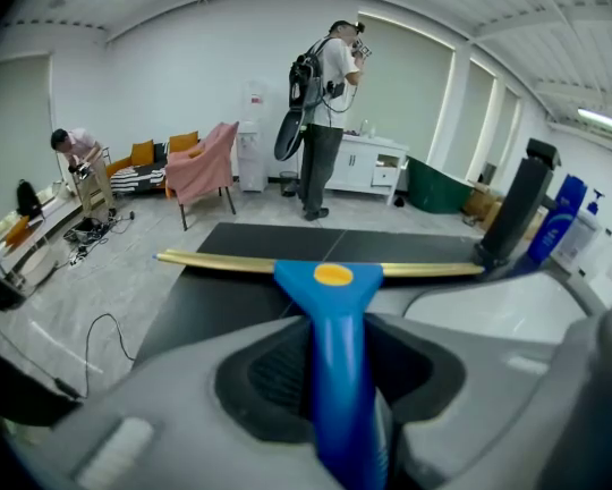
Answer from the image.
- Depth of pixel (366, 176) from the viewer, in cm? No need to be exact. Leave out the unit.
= 179
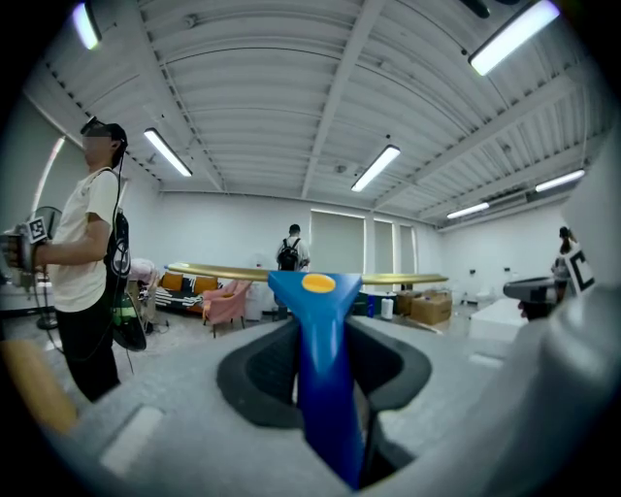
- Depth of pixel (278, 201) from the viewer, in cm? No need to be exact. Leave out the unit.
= 323
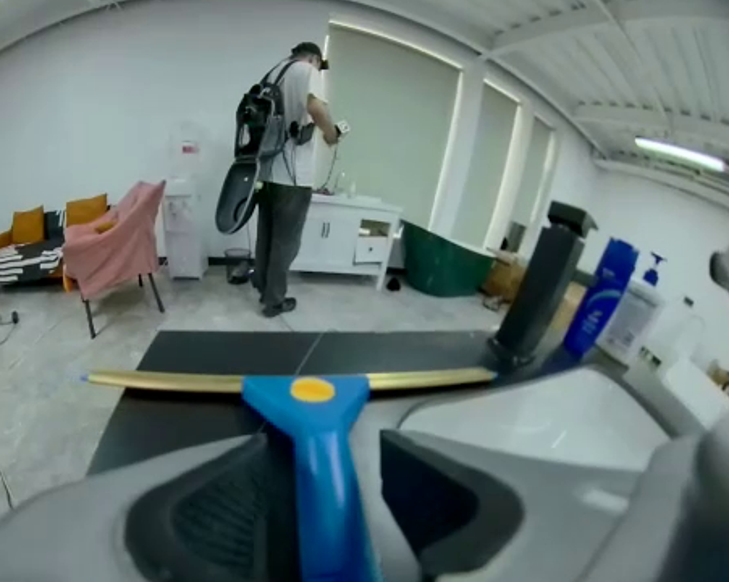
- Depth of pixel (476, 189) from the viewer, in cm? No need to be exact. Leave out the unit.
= 290
